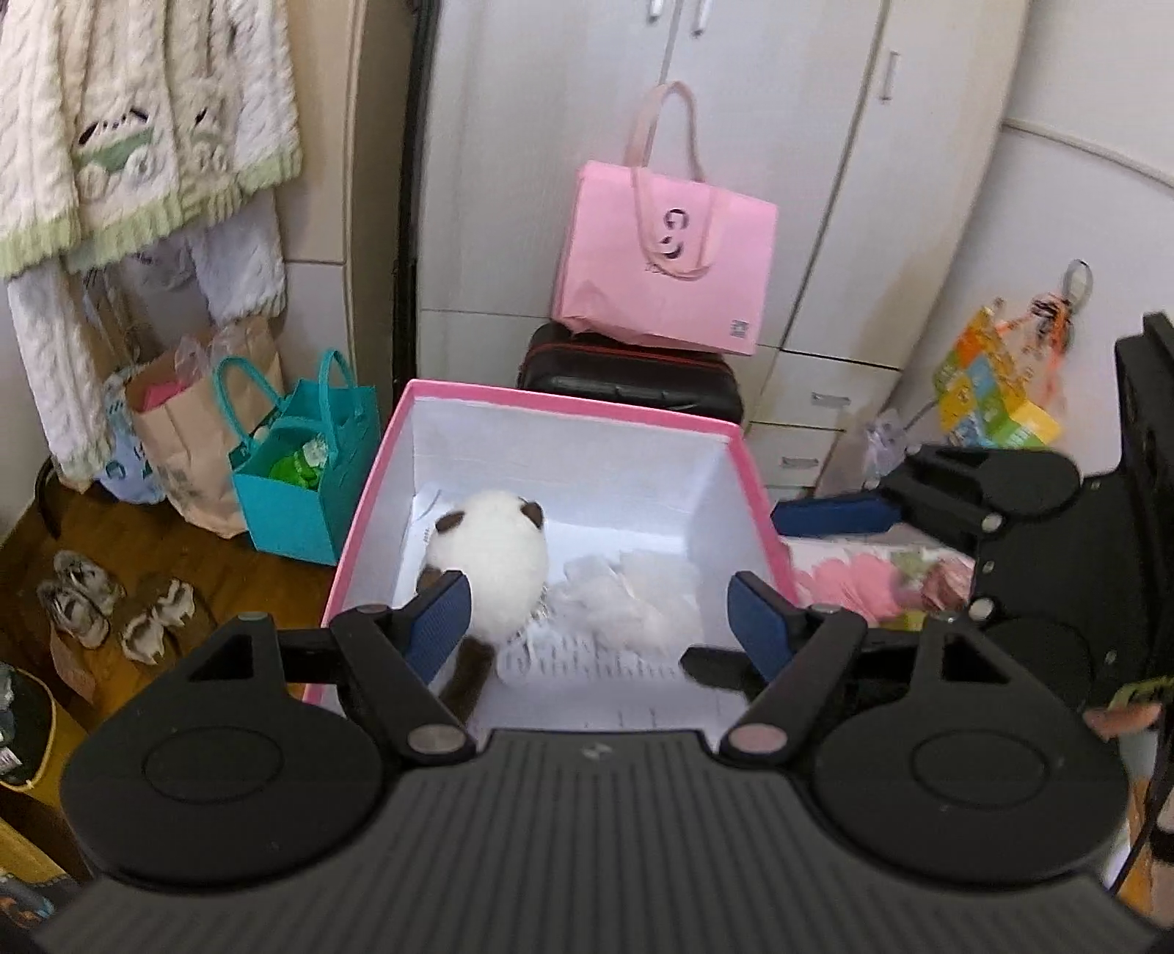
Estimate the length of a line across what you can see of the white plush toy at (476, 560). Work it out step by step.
Actual span ~ 6.5 cm
Opposite edges: (428, 542), (544, 585)
Span in the image = sqrt((544 - 428)**2 + (585 - 542)**2) = 124 px
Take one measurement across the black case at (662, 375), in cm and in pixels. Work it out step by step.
Actual span ~ 33.6 cm
Opposite edges: (526, 353), (737, 387)
Span in the image = sqrt((737 - 526)**2 + (387 - 353)**2) = 214 px
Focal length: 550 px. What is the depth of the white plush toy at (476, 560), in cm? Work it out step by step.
Distance from the camera = focal length * actual span / span in the image = 550 * 6.5 / 124 = 28.8 cm
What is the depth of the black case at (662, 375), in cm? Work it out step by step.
Distance from the camera = focal length * actual span / span in the image = 550 * 33.6 / 214 = 86.4 cm
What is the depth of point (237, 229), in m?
0.752
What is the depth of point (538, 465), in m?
0.340
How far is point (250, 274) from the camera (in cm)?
82.2
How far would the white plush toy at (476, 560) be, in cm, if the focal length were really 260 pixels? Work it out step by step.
Distance from the camera = focal length * actual span / span in the image = 260 * 6.5 / 124 = 13.6 cm
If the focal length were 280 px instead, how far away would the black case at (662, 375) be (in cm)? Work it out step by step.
Distance from the camera = focal length * actual span / span in the image = 280 * 33.6 / 214 = 44.0 cm
